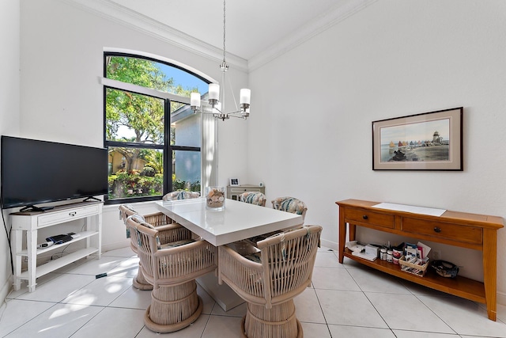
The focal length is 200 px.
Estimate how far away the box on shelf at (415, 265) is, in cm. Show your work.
Edges: (398, 261), (429, 263)
Physical span ≈ 30.5 cm
Apparent span = sqrt((429 - 398)^2 + (263 - 261)^2) = 31 px
Distance = focal length * physical span / apparent span = 200 * 30.5 / 31 = 196.8 cm
